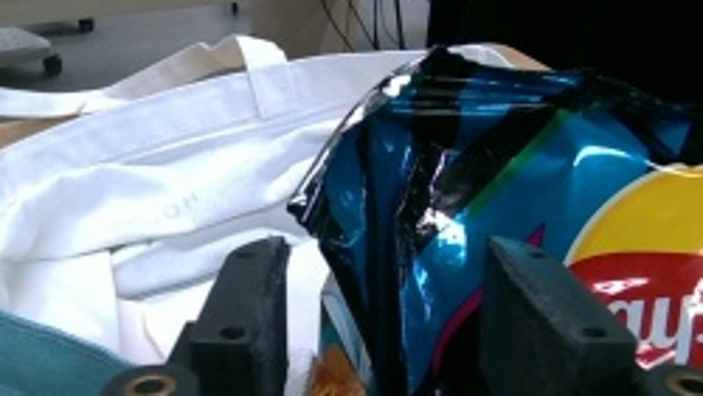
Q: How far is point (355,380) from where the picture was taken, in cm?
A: 13.6 cm or so.
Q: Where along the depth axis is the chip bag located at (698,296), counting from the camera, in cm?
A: I'd estimate 13.7 cm.
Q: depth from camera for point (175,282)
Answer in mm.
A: Roughly 317 mm from the viewpoint.
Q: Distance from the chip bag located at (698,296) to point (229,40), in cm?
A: I'd say 31.6 cm.
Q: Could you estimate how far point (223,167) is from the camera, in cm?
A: Estimated at 35.5 cm.
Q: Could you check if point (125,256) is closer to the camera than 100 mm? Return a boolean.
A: False
